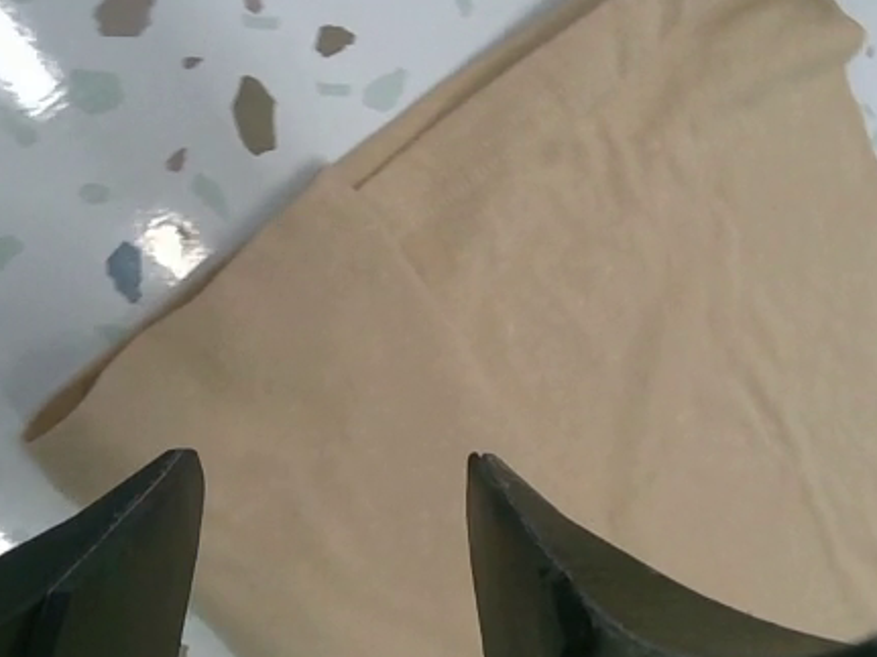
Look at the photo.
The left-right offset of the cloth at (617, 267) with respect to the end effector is 9.7 centimeters right.
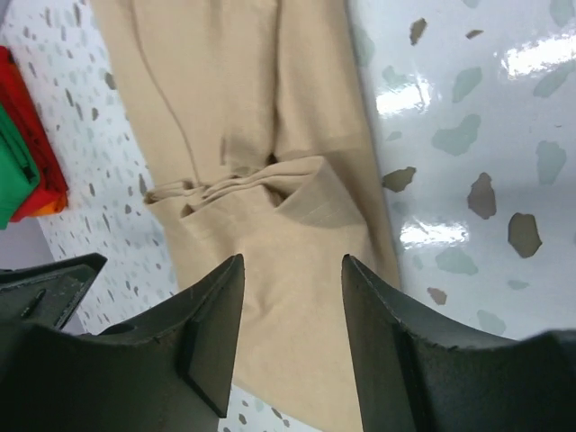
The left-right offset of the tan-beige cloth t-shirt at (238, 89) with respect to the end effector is 3.1 centimeters left.
